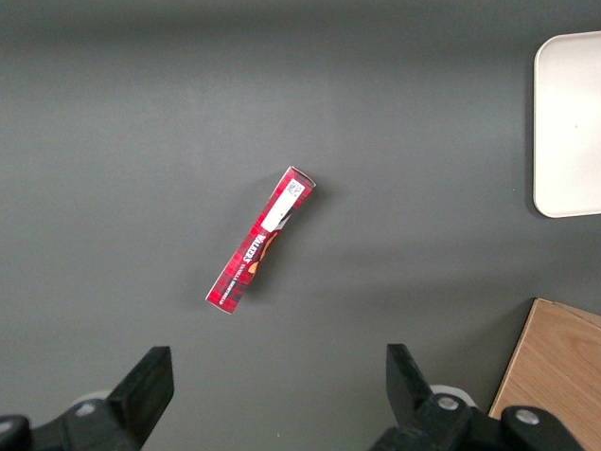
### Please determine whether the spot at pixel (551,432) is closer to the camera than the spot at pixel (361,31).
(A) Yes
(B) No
(A)

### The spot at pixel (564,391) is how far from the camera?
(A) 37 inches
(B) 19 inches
(B)

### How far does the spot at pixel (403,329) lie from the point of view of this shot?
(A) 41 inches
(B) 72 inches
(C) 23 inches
(C)

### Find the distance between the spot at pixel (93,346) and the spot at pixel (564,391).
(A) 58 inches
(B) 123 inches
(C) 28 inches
(C)

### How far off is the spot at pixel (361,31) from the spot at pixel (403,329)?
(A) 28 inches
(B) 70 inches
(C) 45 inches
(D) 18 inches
(D)

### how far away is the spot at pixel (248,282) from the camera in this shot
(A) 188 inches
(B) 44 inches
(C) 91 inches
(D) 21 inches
(D)

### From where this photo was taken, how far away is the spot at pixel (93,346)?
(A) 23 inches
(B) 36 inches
(A)

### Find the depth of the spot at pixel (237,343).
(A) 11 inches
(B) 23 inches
(B)

